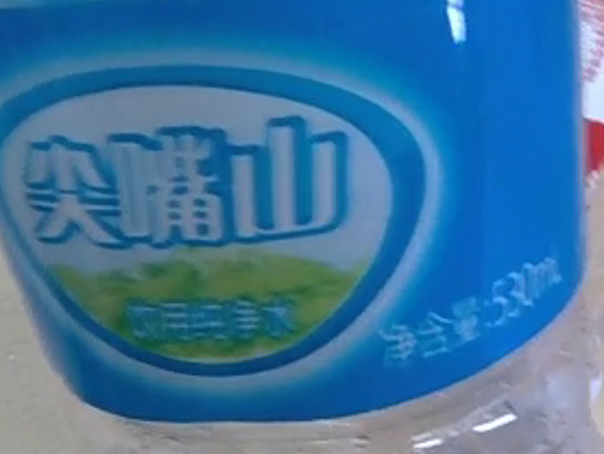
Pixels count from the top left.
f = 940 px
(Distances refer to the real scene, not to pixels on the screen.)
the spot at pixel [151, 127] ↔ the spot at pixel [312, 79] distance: 1.4 cm.
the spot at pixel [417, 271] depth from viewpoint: 8.9 cm.
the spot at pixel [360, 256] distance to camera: 8.8 cm.
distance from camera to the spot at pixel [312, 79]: 8.1 cm.
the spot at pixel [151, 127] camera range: 8.3 cm.
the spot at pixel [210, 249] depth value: 8.7 cm.
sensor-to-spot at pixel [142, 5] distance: 8.0 cm.
